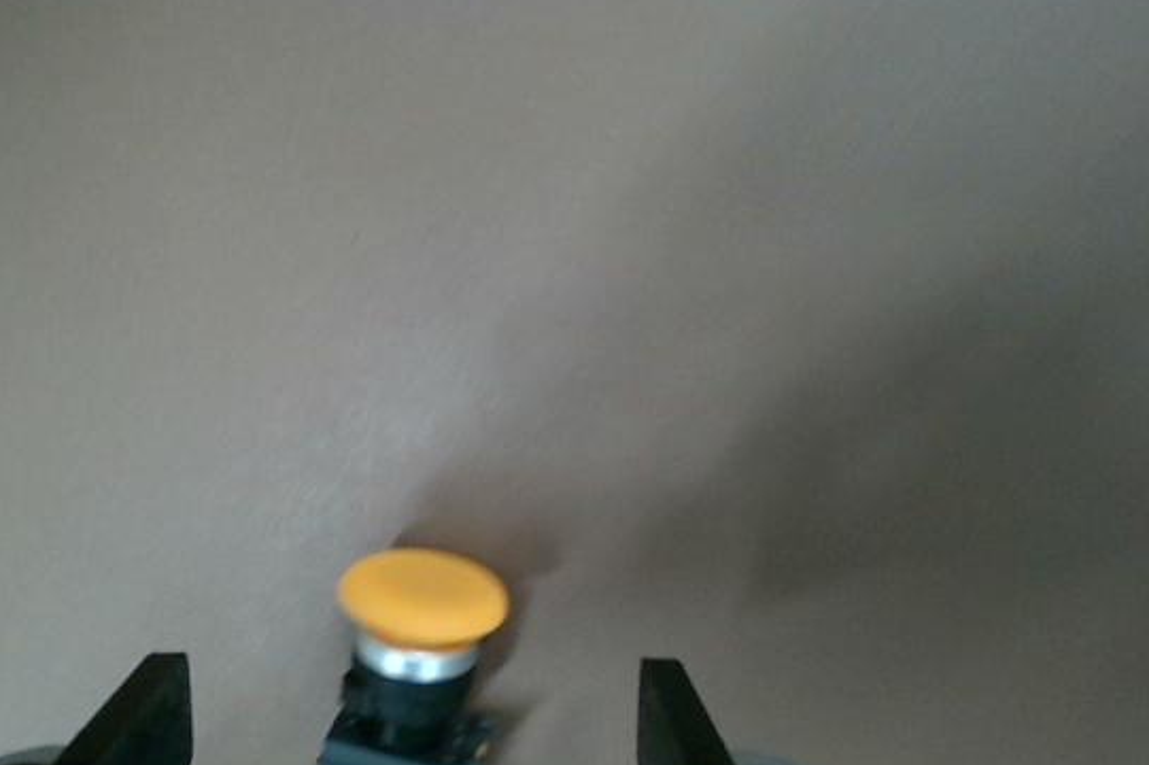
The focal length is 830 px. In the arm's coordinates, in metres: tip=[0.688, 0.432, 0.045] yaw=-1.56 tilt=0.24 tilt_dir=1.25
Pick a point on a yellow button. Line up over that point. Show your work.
Yellow button: pixel (419, 598)
Spot straight below the gripper: (443, 652)
Offset right in the image ≈ -0.006 m
Offset up in the image ≈ 0.011 m
Image right, in the arm's axes = (cos(yaw), sin(yaw)) = (cos(-1.56), sin(-1.56)) = (0.011, -1.000)
Image up, in the arm's axes = (-sin(yaw), cos(yaw)) = (1.000, 0.011)
Move = offset right · image right + offset up · image up = -0.006 · (0.011, -1.000) + 0.011 · (1.000, 0.011) = (0.011, 0.006) m
Target = tip + move = (0.688, 0.432) + (0.011, 0.006) = (0.699, 0.438) m
Length of the move = √(0.011² + 0.006²) = 0.013 m
Lined up before the move (within 0.02 m)? 0.013 < 0.02, so yes
